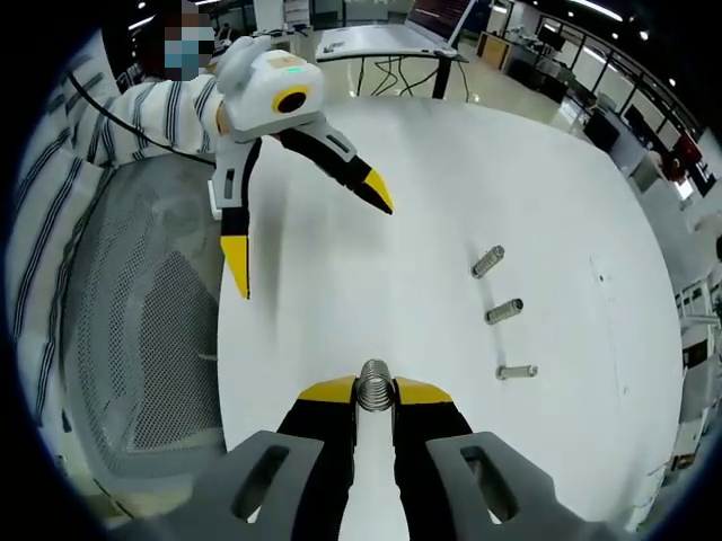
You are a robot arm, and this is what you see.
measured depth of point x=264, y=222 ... 0.286 metres
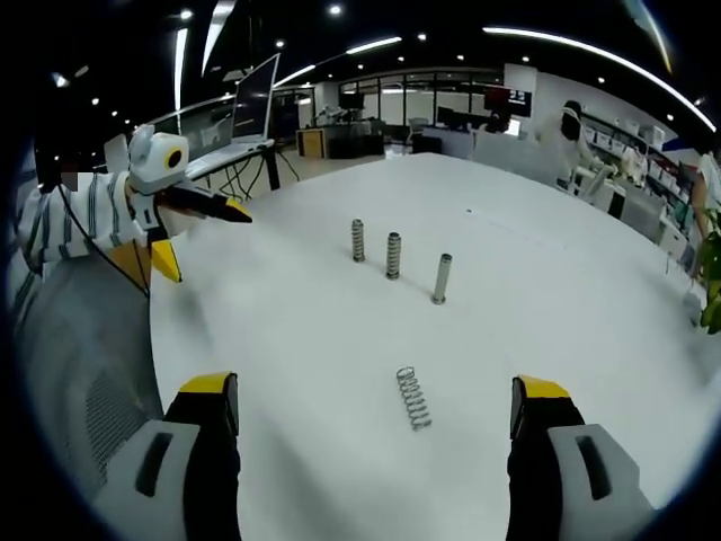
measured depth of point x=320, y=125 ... 4.555 metres
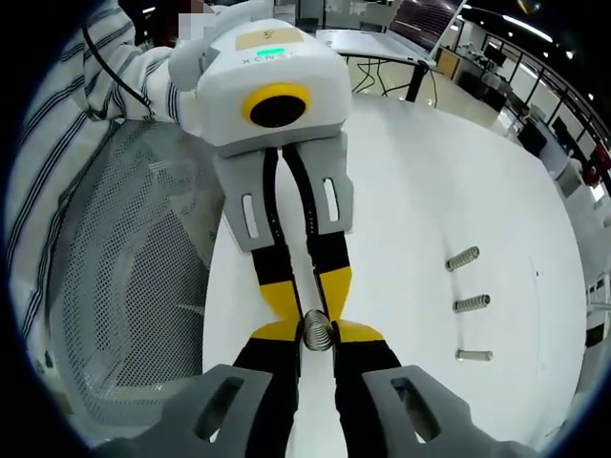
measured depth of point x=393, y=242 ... 0.241 metres
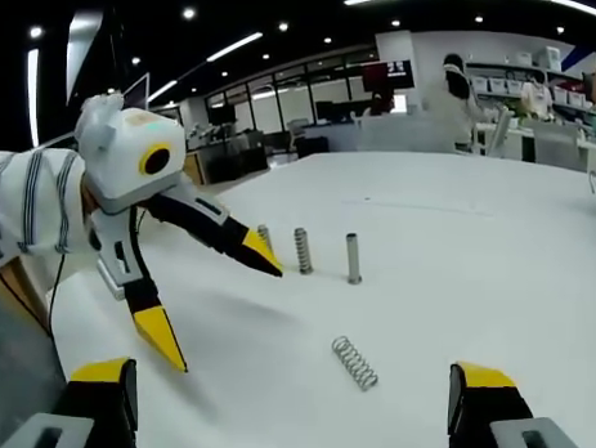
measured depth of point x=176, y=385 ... 0.194 metres
